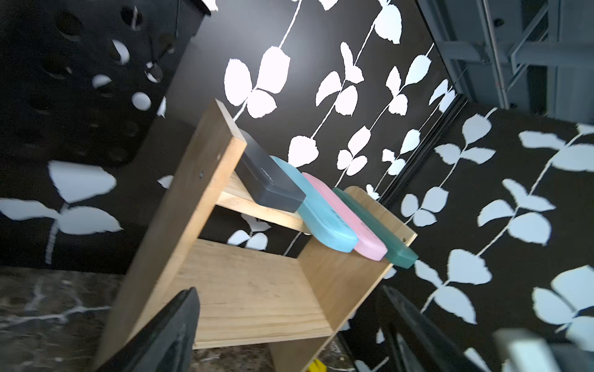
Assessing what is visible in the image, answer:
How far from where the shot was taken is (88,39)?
0.761 feet

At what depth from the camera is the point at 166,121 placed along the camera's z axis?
0.438 metres

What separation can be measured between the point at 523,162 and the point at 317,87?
2.127 feet

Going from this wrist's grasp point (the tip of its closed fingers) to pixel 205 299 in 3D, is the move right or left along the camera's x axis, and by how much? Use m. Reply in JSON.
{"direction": "left", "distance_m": 0.143}

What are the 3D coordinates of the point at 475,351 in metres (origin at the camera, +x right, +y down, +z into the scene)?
(0.509, 0.440, 0.573)

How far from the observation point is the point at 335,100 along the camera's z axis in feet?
1.905

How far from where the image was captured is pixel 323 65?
1.709 ft

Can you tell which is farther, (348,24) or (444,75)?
(444,75)

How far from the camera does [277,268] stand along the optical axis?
1.721 ft

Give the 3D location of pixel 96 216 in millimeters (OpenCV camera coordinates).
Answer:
(-435, 76, 465)

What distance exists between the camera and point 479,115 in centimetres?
73.7

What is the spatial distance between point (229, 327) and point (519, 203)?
81.3 centimetres

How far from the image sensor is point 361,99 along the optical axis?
24.23 inches

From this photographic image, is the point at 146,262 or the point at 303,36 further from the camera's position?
the point at 303,36

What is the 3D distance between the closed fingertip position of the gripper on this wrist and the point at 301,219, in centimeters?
16.7

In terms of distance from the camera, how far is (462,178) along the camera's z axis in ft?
2.352

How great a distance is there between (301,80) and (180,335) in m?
0.528

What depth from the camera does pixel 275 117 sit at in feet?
1.744

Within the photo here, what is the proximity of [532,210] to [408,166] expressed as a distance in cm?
36.2

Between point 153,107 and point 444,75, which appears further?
point 444,75

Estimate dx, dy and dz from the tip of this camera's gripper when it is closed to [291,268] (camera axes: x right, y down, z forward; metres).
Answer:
(0.000, 0.171, 0.465)

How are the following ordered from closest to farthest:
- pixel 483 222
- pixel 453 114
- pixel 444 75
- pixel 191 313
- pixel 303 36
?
pixel 191 313 → pixel 303 36 → pixel 483 222 → pixel 444 75 → pixel 453 114

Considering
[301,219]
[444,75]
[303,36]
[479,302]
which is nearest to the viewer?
[301,219]

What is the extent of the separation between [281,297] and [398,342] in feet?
1.355

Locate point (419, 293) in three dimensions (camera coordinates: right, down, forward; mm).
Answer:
(437, 358, 708)

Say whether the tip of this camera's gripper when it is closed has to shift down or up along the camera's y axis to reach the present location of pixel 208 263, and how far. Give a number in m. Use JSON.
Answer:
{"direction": "down", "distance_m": 0.103}

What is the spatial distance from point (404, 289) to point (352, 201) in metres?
0.516
